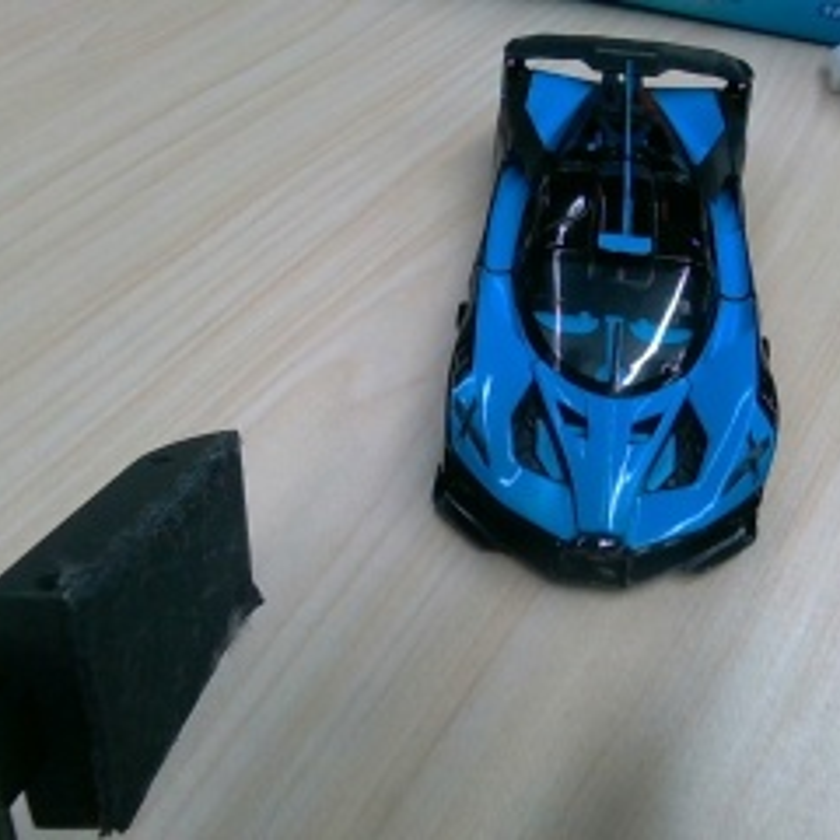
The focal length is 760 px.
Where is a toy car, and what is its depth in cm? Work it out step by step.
Pixel: (614, 414)
Edge pixels: (469, 294), (757, 329)
Size in pixels = sqrt((757 - 469)**2 + (329 - 294)**2) = 290 px
Real size ~ 6.3 cm
Distance = focal length * real size / size in pixels = 760 * 6.3 / 290 = 16.5 cm
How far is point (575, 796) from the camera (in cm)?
13.2
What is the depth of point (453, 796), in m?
0.13
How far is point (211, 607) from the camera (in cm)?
8.7
